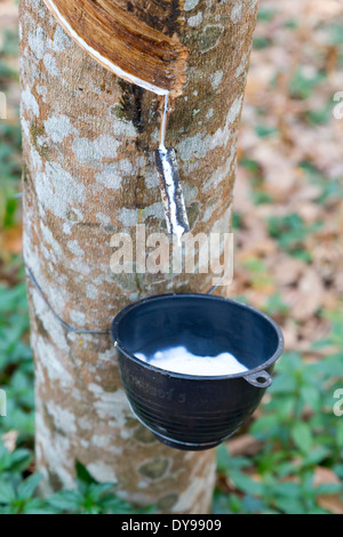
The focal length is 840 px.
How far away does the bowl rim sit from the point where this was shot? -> 25.2 inches
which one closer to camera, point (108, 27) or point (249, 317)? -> point (108, 27)
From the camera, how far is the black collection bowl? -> 25.5 inches
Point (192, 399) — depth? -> 25.6 inches
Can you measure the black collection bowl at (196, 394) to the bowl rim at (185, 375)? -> 0.7 inches
